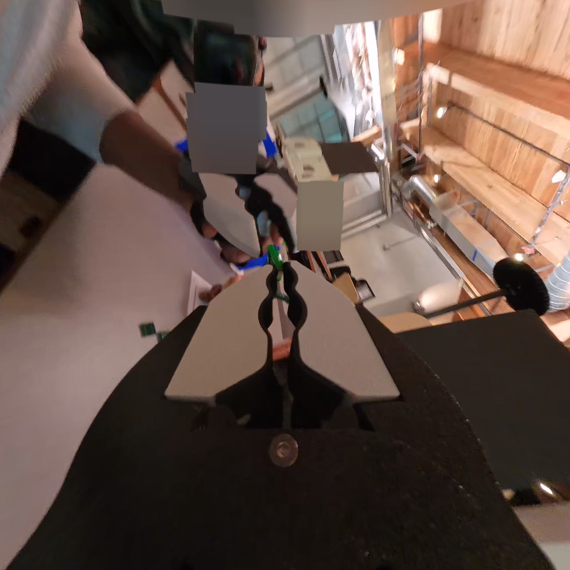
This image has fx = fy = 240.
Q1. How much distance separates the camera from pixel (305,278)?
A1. approx. 11.1 centimetres

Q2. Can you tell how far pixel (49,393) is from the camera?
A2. approx. 18.0 centimetres

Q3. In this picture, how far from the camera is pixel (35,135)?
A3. approx. 26.4 centimetres

